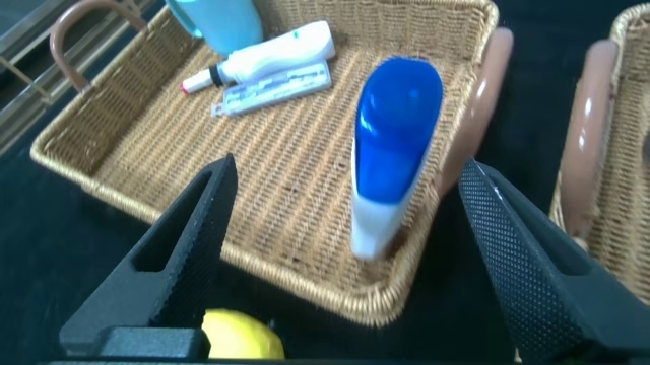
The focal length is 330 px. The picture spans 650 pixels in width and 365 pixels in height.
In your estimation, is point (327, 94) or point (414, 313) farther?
point (327, 94)

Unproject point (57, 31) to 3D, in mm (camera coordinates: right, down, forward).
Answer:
(-282, -164, 346)

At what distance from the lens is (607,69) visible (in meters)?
0.171

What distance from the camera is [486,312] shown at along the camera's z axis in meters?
0.235

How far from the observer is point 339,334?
0.250 meters

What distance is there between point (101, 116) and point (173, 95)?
8.7 centimetres

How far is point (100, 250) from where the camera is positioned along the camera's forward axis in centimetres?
34.1

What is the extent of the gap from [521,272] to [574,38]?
371 mm

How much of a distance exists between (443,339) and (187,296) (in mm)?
208

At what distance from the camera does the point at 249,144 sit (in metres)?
0.359

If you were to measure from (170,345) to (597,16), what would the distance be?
48.0 cm

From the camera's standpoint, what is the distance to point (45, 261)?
1.144ft

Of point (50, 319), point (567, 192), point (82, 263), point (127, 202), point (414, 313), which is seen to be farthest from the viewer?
point (82, 263)

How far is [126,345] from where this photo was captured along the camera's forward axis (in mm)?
62

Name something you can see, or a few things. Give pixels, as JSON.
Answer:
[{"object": "bottle", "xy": [396, 132]}]

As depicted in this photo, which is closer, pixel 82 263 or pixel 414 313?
pixel 414 313

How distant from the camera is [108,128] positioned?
1.314ft

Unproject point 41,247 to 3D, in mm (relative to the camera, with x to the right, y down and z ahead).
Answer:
(-310, 68, 359)
